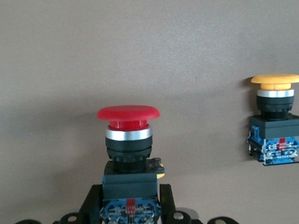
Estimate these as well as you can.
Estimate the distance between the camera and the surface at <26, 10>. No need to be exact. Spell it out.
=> Twenty centimetres.
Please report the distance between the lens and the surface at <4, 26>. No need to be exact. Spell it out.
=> Twenty centimetres.
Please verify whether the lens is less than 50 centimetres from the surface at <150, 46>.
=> Yes.
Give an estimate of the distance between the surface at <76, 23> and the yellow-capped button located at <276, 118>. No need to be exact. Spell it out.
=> Nineteen centimetres.
